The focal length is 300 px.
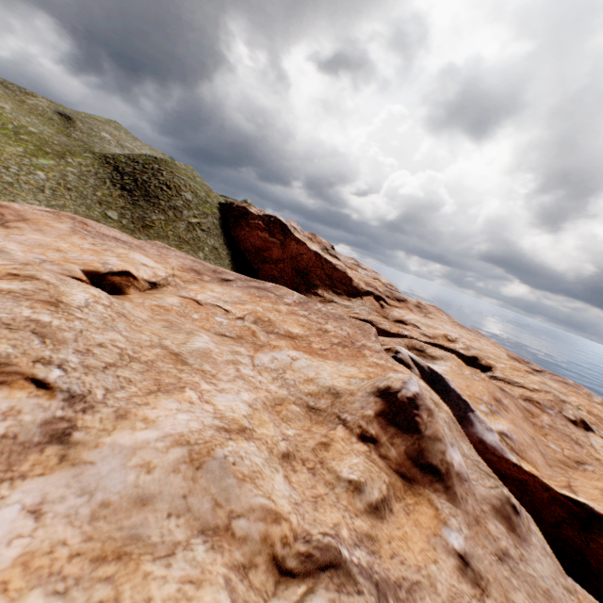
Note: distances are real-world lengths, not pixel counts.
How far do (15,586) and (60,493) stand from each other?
5.87 feet

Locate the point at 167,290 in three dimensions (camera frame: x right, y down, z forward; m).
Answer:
(-10.00, -0.81, 22.45)

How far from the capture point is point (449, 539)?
408 inches

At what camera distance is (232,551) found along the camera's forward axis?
7.05 meters

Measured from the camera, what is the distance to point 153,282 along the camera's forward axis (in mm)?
21891

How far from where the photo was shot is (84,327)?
11.3m

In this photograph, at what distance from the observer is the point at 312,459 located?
37.2 ft

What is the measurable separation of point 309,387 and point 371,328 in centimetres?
1137

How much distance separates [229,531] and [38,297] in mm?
10651

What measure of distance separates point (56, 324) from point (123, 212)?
89.7 feet

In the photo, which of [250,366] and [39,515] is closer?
[39,515]

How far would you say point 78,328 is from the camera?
36.3 ft

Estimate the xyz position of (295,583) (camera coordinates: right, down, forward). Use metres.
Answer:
(-0.14, 6.58, 7.03)

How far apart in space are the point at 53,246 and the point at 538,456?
35.1 m

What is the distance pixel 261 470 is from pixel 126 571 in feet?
13.7

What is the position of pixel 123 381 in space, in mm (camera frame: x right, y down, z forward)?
(-6240, 2797, 10594)

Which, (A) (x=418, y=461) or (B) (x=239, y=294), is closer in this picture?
(A) (x=418, y=461)

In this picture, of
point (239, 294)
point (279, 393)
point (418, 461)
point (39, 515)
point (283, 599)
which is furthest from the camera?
point (239, 294)

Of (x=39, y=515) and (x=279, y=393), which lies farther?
(x=279, y=393)

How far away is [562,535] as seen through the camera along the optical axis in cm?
1684

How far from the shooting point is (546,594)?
35.4 feet

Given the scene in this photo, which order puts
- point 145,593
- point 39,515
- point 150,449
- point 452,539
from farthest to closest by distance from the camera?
point 452,539
point 150,449
point 39,515
point 145,593

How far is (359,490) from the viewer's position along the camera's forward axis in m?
10.6
